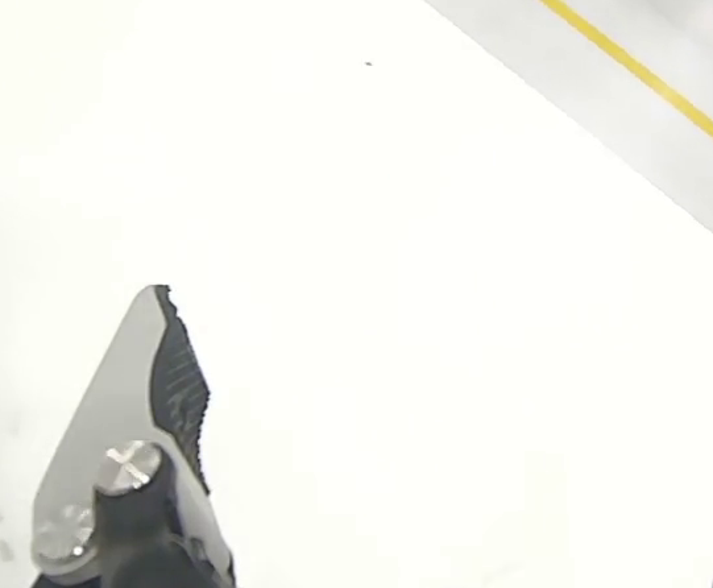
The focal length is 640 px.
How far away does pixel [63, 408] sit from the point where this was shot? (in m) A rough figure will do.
~0.25 metres
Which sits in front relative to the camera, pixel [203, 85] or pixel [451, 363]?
pixel [451, 363]
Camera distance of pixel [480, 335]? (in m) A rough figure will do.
~0.31 metres
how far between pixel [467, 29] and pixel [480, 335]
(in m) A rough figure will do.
~1.69 metres
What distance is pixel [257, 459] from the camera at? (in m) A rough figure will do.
~0.26 metres
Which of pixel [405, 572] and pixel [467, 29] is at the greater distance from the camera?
pixel [467, 29]
